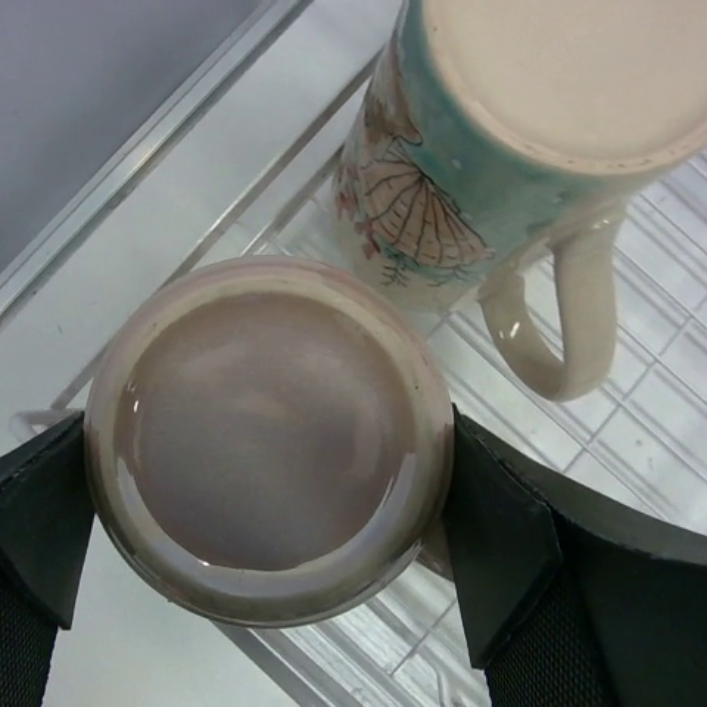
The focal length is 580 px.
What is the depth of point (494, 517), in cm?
9.9
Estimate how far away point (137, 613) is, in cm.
29.1
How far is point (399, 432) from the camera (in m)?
0.13
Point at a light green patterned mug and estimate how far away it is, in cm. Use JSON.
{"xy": [511, 133], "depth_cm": 11.8}
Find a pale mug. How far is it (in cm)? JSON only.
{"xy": [268, 442], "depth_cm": 12.8}
